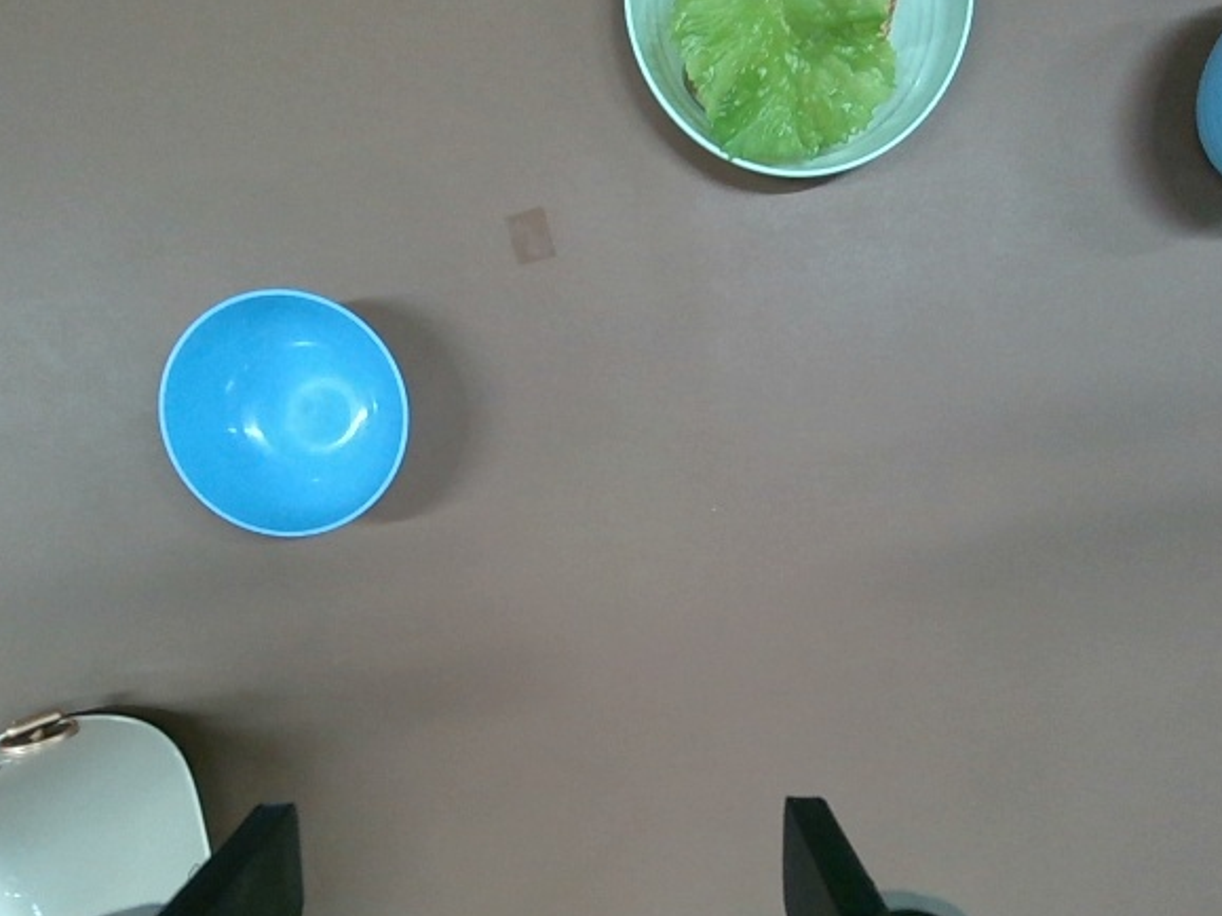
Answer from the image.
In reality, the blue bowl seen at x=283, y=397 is 13.5 centimetres wide.
